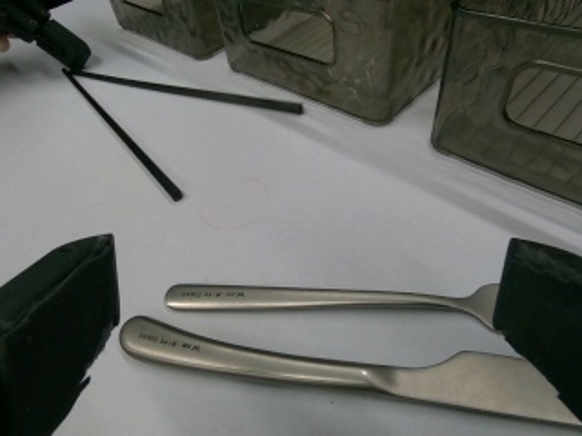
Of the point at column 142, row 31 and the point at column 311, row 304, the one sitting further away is the point at column 142, row 31.
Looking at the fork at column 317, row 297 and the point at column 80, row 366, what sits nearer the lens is the point at column 80, row 366.
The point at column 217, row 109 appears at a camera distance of 283 mm.
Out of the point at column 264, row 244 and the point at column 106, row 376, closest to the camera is the point at column 106, row 376.
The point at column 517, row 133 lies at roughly 188 mm from the camera.
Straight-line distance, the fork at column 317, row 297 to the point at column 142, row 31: 339 mm.
